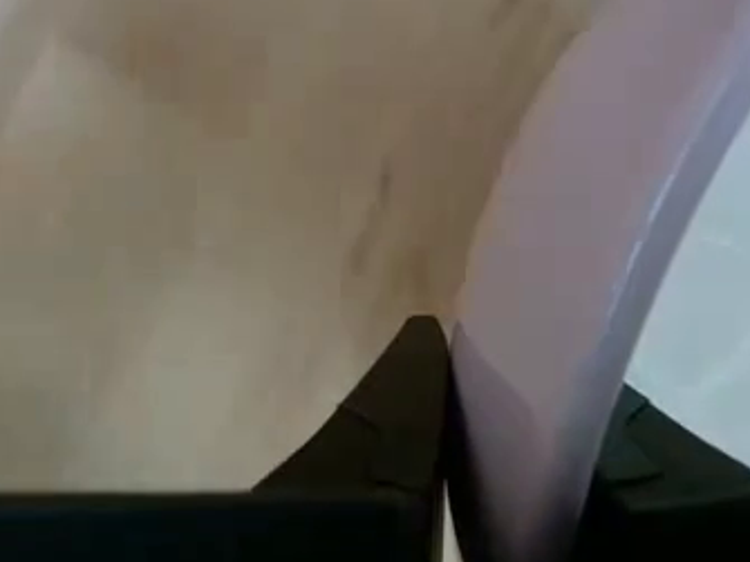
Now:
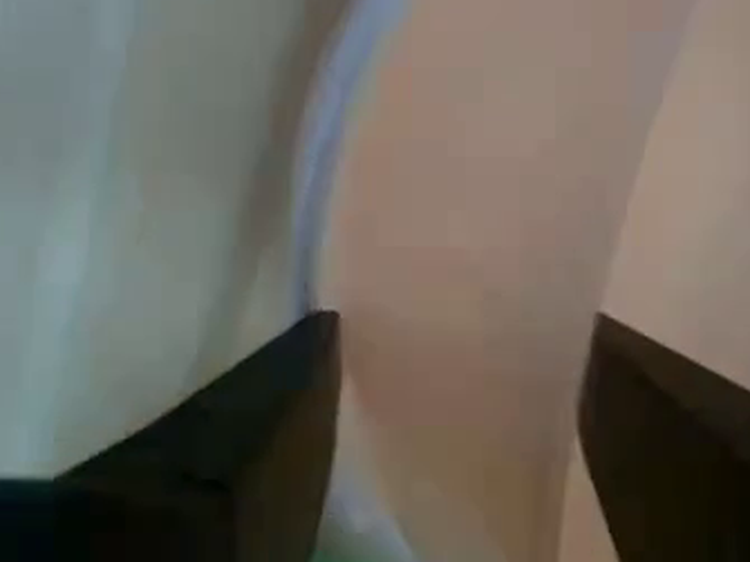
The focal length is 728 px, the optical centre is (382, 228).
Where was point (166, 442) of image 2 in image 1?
on the gripper
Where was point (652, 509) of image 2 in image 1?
on the gripper
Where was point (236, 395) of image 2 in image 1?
on the gripper
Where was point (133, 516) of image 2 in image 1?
on the gripper
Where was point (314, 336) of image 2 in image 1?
on the gripper
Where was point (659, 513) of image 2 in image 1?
on the gripper
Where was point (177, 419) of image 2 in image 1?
on the gripper
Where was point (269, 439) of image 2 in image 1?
on the gripper
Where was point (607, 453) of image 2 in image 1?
on the gripper
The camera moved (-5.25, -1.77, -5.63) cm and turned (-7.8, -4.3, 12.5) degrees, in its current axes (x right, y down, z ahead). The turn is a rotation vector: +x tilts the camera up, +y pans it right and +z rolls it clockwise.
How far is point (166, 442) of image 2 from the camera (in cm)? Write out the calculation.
In image 1: it moves with the camera, so can't triangulate
Depth: about 6.6 cm
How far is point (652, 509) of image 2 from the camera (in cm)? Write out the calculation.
In image 1: it moves with the camera, so can't triangulate
Depth: about 7.9 cm
